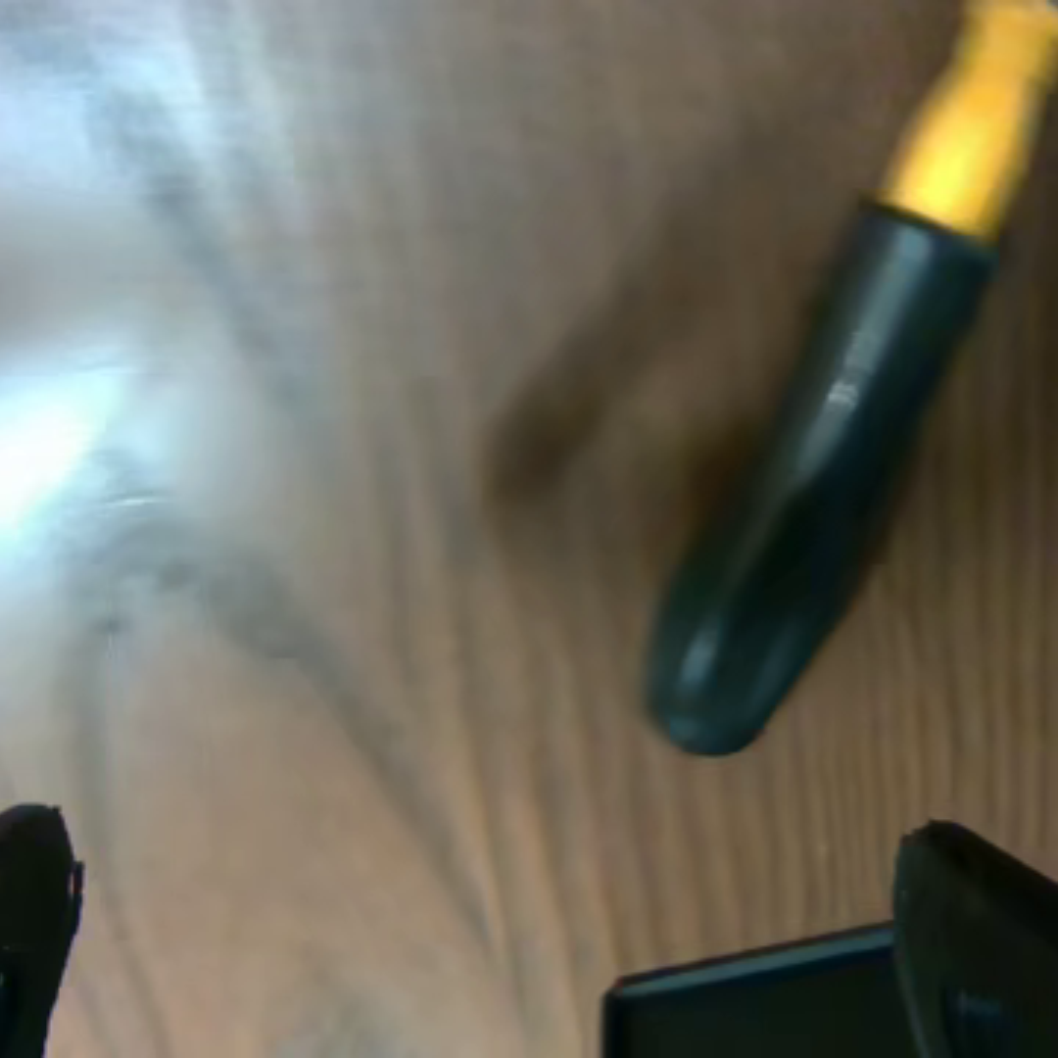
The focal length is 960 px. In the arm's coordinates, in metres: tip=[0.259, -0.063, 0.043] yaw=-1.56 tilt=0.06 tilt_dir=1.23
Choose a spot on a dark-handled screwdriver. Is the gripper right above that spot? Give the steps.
Dark-handled screwdriver: pixel (765, 577)
Going straight down, the gripper lands at: (503, 600)
Error right in the image ≈ 0.033 m
Error up in the image ≈ 0.016 m
Image right, in the arm's axes = (cos(yaw), sin(yaw)) = (cos(-1.56), sin(-1.56)) = (0.011, -1.000)
Image up, in the arm's axes = (-sin(yaw), cos(yaw)) = (1.000, 0.011)
Move = error right × image right + error up × image up = 0.033 × (0.011, -1.000) + 0.016 × (1.000, 0.011) = (0.016, -0.033) m
New position = tip + move = (0.259, -0.063) + (0.016, -0.033) = (0.275, -0.096) m
Length of the move = √(0.016² + (-0.033)²) = 0.037 m
Lined up (within 0.02 m)? 0.037 ≥ 0.02, so no
